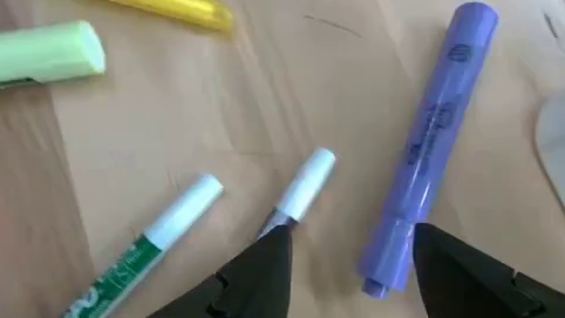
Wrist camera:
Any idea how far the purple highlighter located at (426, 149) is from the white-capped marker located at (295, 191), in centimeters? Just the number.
5
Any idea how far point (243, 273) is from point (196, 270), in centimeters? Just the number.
7
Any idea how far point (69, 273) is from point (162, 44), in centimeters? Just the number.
9
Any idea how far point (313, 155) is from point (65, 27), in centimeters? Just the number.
10
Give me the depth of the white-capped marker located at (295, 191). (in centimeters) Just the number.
14
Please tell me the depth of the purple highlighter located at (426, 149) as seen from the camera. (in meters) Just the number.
0.14
